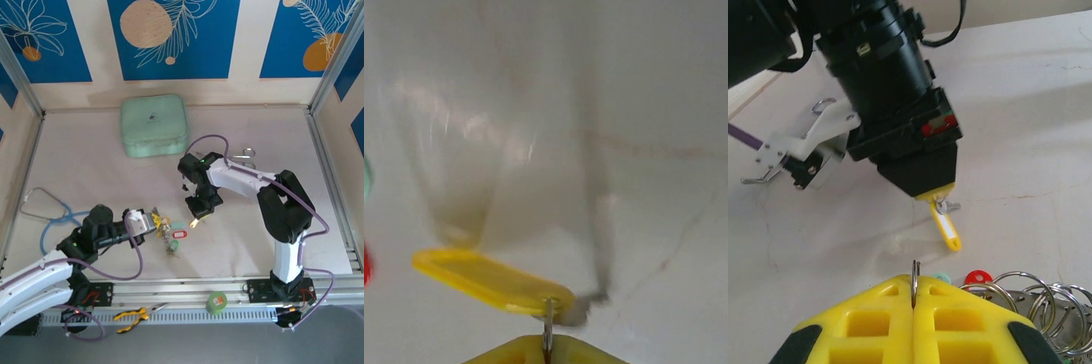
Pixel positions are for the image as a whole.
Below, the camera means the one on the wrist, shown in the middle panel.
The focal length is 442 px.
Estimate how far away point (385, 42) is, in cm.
9.7
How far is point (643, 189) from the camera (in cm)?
10.9
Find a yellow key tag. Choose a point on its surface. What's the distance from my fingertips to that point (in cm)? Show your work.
Where the fingertips would meet: at (548, 359), depth ~ 9.4 cm
Yellow key tag: at (488, 277), depth ~ 12.8 cm
Ahead = object depth - fingertip depth = 12.8 - 9.4 = 3.4 cm
Right of the fingertips ~ -1.7 cm
Down from the fingertips ~ -1.2 cm
Straight-line distance = sqrt(ahead**2 + right**2 + down**2) = sqrt(3.4**2 + (-1.7)**2 + (-1.2)**2) = 4.0 cm
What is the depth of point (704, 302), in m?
0.127
